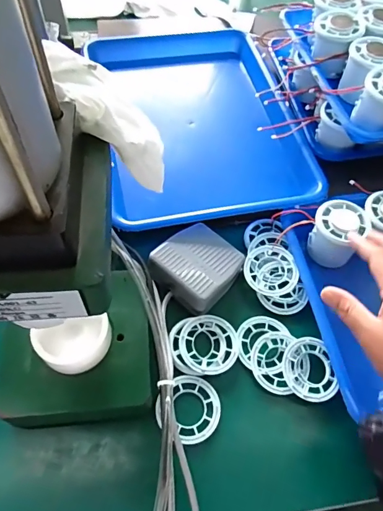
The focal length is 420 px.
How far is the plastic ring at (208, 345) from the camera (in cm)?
40.2
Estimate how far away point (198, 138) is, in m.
0.53
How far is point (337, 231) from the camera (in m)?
0.43
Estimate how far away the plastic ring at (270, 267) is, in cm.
44.3
